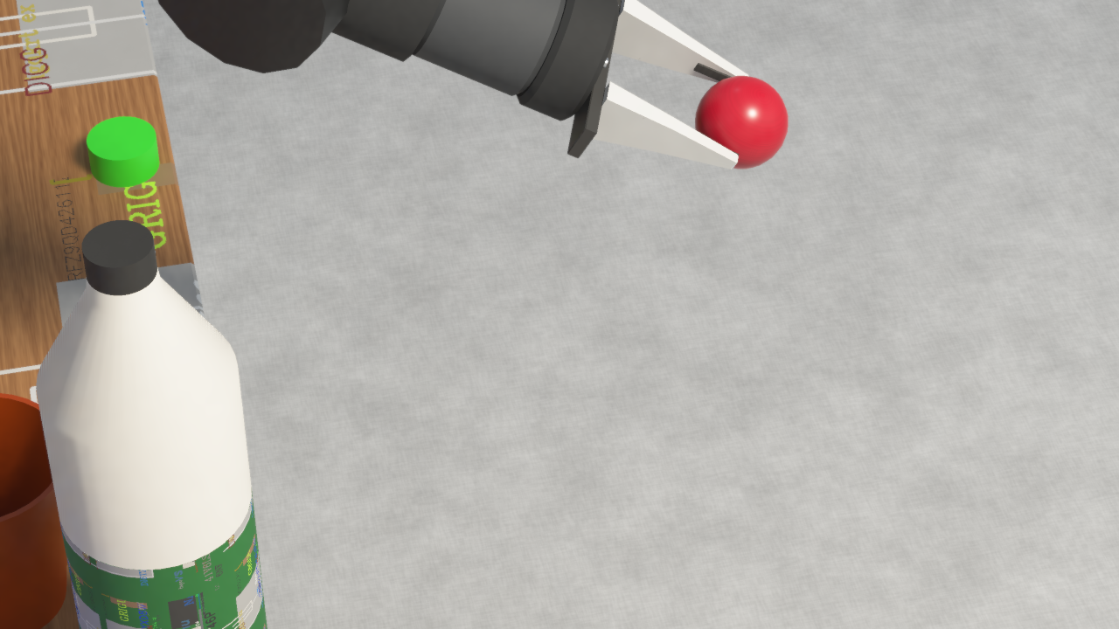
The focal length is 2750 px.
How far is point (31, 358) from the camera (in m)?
1.546
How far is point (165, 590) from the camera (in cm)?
123.6
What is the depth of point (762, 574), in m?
2.372
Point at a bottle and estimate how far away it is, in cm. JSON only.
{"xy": [149, 451], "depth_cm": 117.4}
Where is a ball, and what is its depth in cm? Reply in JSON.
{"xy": [744, 119], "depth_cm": 123.9}
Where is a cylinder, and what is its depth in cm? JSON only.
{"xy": [122, 151], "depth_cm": 164.4}
